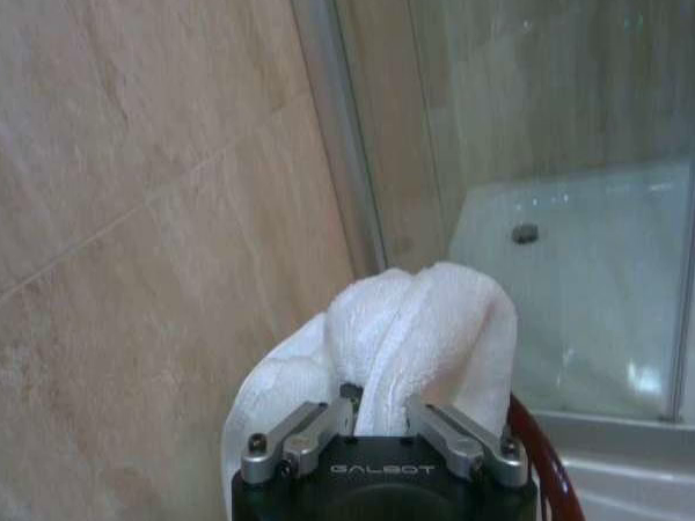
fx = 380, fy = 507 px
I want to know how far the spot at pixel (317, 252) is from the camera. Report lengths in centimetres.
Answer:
47.1 cm
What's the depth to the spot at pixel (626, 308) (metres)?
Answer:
0.447 m
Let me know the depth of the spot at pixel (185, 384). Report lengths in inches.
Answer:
12.3 in
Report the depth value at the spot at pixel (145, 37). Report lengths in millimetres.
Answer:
282 mm
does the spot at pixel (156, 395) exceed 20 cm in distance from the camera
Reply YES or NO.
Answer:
YES
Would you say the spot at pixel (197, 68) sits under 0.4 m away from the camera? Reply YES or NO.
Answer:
YES
